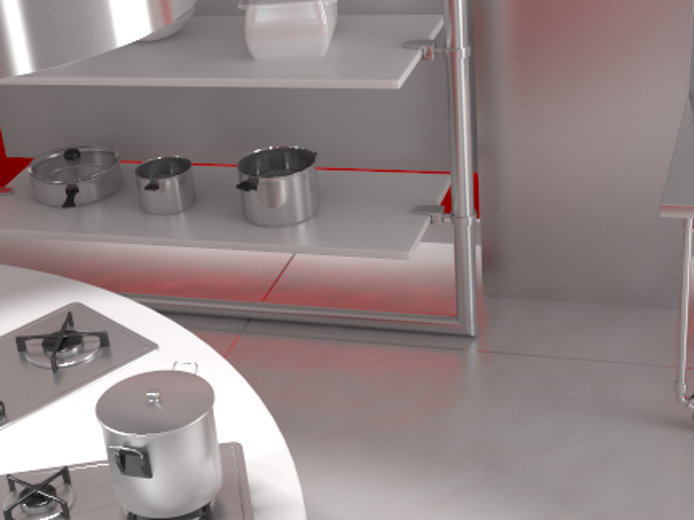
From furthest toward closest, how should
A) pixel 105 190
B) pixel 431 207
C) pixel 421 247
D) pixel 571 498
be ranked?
pixel 421 247
pixel 105 190
pixel 431 207
pixel 571 498

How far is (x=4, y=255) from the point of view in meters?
5.21

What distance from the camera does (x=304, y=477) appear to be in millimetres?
3832

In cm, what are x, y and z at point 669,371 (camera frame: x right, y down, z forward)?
(91, 32, 417)

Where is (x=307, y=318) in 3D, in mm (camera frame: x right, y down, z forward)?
(-126, 187, 4545)

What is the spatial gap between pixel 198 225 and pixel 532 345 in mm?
1069

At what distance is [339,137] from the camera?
460cm

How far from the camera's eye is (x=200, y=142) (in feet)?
15.6

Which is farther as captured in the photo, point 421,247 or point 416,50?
point 421,247

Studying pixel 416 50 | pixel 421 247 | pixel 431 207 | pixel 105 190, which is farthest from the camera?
pixel 421 247

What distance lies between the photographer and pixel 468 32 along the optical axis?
4330mm

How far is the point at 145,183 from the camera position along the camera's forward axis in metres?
4.39

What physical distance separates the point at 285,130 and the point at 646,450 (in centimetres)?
157

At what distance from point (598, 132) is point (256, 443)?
2157mm

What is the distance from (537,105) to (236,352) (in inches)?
46.1

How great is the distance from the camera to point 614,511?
11.9 ft

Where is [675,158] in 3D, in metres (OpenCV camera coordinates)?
(0.84, -0.26, 3.82)

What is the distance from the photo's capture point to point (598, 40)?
4.16 metres

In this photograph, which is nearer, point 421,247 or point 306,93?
point 306,93

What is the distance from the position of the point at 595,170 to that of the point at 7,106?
2008 millimetres

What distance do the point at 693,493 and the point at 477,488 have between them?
53cm

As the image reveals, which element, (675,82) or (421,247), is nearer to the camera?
(675,82)

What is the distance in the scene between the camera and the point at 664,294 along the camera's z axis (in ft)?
14.7
